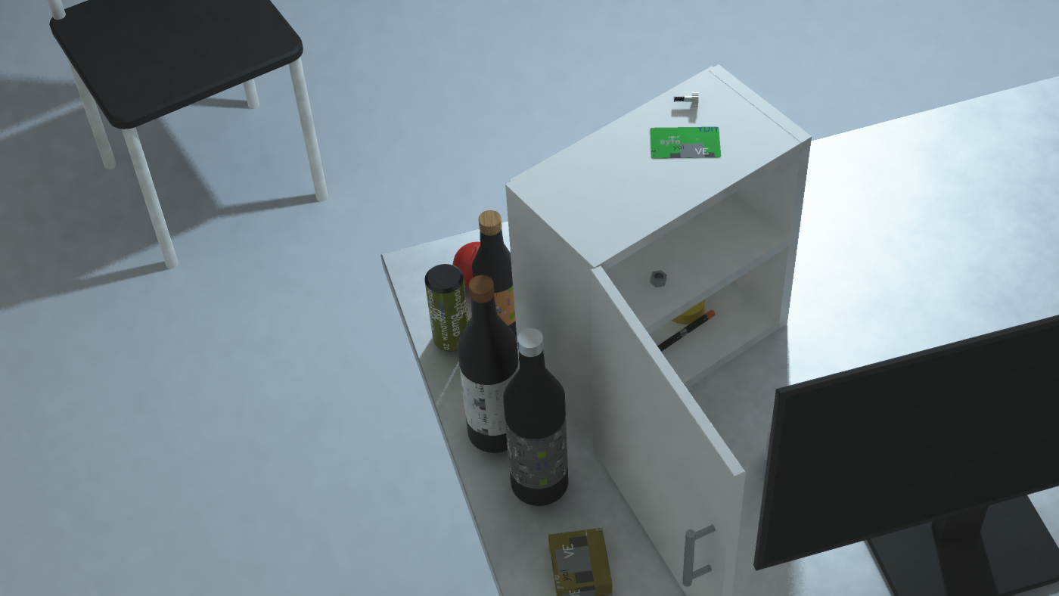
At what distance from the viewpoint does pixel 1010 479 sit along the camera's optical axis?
1.896 m

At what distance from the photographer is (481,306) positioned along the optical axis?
1922 mm

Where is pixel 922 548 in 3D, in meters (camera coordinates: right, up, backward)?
(0.493, -0.314, -1.984)

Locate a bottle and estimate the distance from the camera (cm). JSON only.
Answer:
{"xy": [486, 367], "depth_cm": 197.6}

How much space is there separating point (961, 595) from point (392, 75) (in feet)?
7.868

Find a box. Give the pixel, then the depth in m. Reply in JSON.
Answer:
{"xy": [580, 563], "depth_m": 1.971}

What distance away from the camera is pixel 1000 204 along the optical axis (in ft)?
7.781

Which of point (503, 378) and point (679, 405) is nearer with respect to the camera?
point (679, 405)

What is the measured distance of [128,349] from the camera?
343.0cm

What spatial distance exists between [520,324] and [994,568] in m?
0.680

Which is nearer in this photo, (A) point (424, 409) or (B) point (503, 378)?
(B) point (503, 378)

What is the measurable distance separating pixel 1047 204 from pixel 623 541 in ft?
2.845

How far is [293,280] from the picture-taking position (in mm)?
3540

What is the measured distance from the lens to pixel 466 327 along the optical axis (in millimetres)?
1978

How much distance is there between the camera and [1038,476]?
1.911 meters

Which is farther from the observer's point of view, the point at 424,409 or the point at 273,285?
the point at 273,285

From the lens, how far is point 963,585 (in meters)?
1.948

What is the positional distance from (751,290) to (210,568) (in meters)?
1.354

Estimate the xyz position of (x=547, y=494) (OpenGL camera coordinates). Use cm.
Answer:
(2.3, -25.3, -204.2)
